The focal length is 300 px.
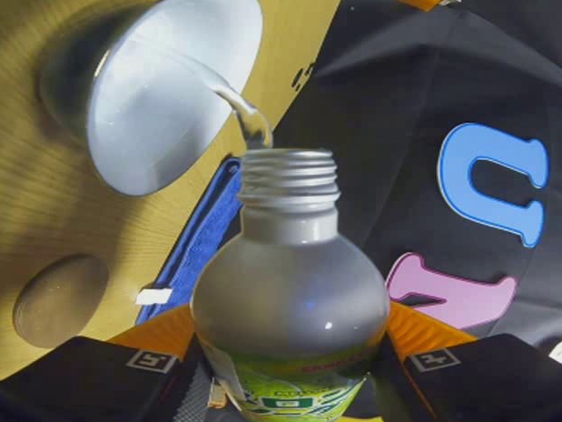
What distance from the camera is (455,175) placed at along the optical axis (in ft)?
1.615

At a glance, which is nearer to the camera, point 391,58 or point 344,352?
point 344,352

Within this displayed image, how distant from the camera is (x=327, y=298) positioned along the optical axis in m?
0.081

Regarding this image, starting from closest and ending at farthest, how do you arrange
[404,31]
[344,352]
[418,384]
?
[418,384], [344,352], [404,31]

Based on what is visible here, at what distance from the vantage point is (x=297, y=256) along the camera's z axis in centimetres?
8.7

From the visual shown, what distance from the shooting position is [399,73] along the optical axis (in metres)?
0.494

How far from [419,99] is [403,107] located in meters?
0.041

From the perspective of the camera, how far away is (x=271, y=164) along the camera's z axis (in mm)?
86

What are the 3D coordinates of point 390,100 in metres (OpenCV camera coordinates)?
(0.225, -0.253, 0.521)

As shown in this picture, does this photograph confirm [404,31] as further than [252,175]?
Yes

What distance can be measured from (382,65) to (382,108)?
10.6 centimetres

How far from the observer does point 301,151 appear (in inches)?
3.38

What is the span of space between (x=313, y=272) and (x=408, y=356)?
46 millimetres

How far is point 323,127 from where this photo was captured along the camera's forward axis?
585 millimetres

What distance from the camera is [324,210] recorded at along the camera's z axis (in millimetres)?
91

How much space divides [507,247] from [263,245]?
0.607m

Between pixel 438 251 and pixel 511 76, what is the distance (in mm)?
454

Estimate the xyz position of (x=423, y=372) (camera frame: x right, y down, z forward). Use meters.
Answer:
(0.040, 0.055, 0.065)

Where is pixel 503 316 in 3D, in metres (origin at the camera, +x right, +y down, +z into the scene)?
(0.456, 0.266, 0.433)

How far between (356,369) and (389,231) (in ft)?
1.502

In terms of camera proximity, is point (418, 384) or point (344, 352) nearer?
point (418, 384)

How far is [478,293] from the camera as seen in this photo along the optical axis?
45.2 cm

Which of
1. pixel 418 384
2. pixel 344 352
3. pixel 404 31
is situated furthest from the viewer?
pixel 404 31
